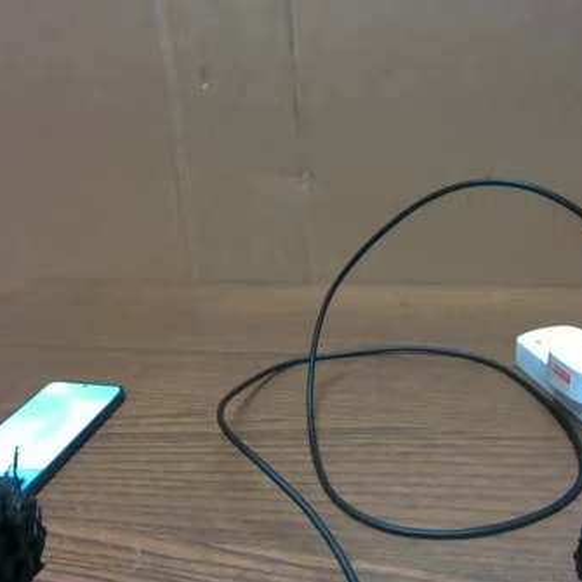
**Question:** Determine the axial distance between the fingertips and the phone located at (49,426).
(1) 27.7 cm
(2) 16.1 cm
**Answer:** (1)

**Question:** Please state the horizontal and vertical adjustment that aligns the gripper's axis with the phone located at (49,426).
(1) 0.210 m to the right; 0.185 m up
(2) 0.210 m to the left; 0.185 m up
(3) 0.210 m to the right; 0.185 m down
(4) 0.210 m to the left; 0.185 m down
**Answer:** (4)

